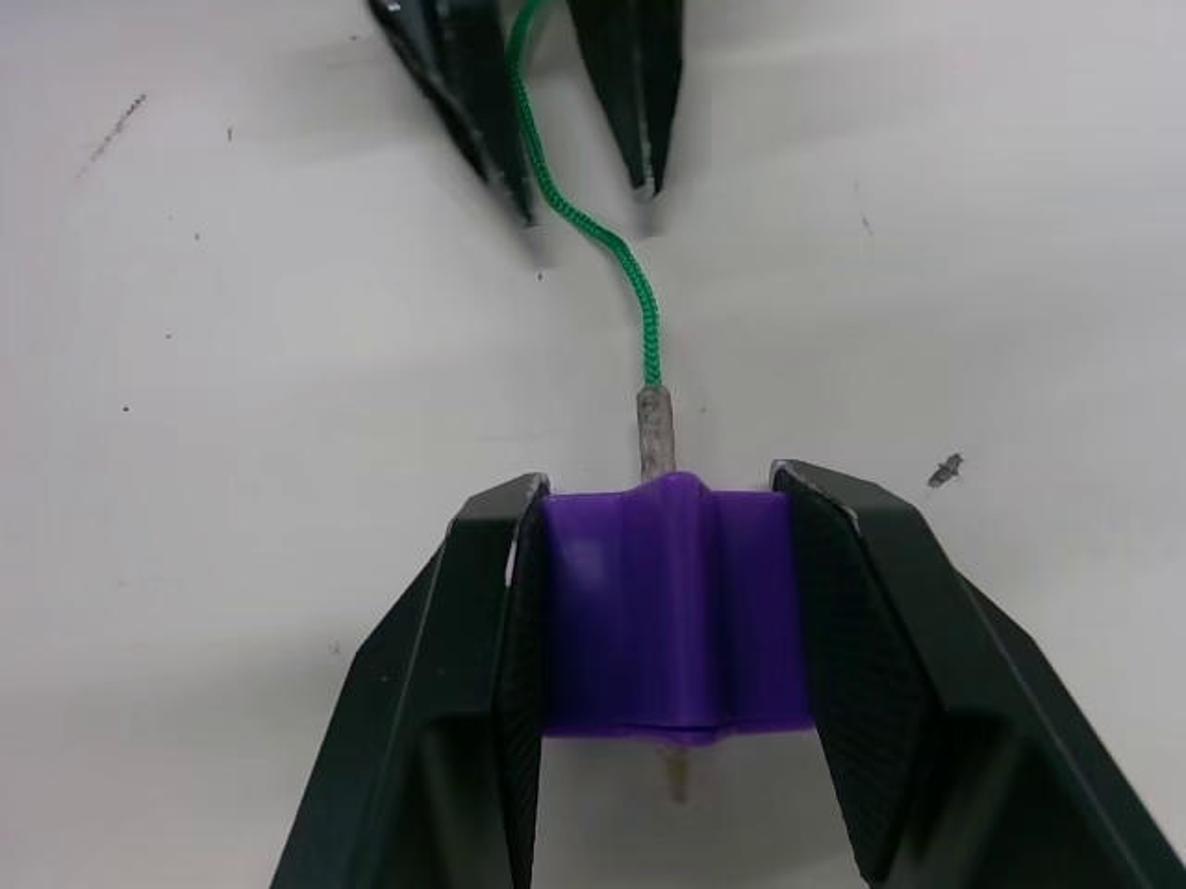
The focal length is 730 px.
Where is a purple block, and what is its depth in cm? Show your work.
Pixel: (673, 604)
Edges: (679, 473), (679, 745)
Size in the image = 745 − 473 = 272 px
Real size ≈ 3.0 cm
Distance = focal length × real size / size in the image = 730 × 3.0 / 272 = 8.1 cm
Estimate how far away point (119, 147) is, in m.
0.127
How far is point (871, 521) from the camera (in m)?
0.074
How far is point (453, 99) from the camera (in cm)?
10.8
